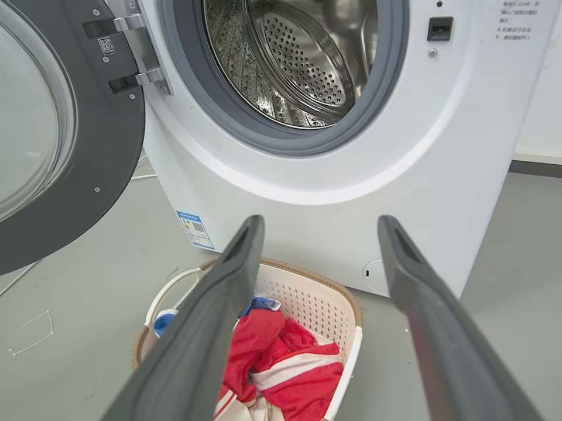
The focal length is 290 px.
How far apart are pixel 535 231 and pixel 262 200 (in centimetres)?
67.5

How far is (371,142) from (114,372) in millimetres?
616

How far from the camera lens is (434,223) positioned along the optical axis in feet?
1.295

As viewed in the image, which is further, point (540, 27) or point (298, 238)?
point (298, 238)

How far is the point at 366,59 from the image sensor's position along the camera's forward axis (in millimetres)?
654

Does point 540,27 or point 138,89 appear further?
point 138,89

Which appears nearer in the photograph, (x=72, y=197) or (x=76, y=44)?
(x=76, y=44)

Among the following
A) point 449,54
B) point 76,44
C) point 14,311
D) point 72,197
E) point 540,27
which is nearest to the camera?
point 540,27

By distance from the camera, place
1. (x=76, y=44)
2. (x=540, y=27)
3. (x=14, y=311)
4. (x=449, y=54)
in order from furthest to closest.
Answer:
(x=14, y=311) > (x=76, y=44) > (x=449, y=54) > (x=540, y=27)

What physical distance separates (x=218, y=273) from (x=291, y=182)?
41.2 cm

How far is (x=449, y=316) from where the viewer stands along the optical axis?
6.6cm

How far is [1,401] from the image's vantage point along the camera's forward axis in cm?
56.5

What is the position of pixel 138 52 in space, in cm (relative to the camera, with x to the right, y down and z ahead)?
(-21.2, -23.7, 45.1)

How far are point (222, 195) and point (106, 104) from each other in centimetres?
22.7

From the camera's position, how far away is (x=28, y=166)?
0.420 m

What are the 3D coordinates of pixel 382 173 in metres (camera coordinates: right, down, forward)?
(0.144, -0.053, 0.398)

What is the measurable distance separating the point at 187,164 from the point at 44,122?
21.0cm

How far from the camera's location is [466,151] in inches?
12.30

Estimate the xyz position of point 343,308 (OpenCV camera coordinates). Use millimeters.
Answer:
(98, 154, 448)

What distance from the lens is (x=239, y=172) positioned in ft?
1.760

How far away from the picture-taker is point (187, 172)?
581mm

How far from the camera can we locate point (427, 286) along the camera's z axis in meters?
0.074

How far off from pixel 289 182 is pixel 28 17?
384mm
